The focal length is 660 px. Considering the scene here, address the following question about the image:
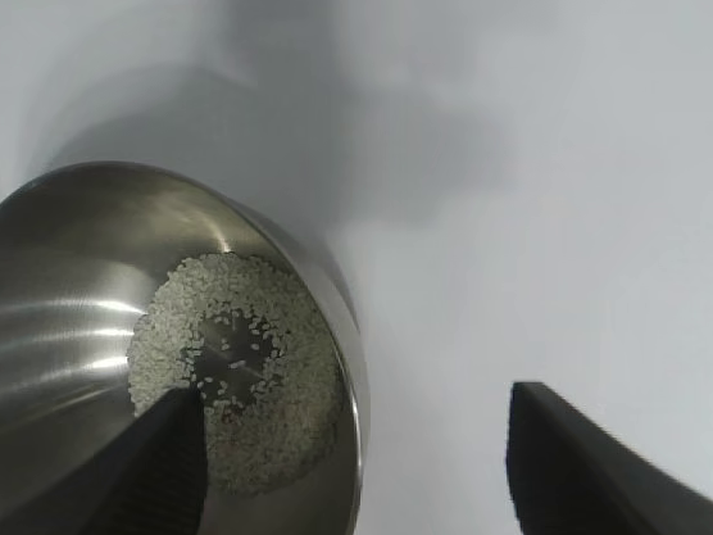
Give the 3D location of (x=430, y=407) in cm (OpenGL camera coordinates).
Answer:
(3.5, -6.6, -31.1)

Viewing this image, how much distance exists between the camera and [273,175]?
0.327 metres

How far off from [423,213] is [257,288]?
0.092 metres

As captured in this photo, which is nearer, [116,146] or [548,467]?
[548,467]

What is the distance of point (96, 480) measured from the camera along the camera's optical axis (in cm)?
8.6

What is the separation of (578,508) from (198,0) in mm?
315

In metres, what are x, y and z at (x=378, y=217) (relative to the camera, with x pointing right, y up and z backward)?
(0.011, 0.024, -0.313)

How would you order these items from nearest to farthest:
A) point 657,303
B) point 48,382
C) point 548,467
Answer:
point 548,467
point 657,303
point 48,382

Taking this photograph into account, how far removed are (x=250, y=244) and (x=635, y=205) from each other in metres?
0.176

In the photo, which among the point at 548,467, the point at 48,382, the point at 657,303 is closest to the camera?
the point at 548,467

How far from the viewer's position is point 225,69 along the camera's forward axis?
13.05 inches

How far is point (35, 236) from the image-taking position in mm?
292

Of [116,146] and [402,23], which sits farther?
[116,146]

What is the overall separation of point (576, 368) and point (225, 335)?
0.559ft

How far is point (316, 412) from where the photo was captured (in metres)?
0.323

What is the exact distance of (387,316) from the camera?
31.5 cm

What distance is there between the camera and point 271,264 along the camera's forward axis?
328mm

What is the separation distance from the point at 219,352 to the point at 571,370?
0.561 ft

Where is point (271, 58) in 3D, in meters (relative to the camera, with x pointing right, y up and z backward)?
(-0.042, 0.103, -0.324)

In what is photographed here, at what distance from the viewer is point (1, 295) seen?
29.9 centimetres

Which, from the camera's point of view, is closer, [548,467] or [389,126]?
[548,467]

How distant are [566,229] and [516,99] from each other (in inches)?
2.41

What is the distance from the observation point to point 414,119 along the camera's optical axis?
306 millimetres
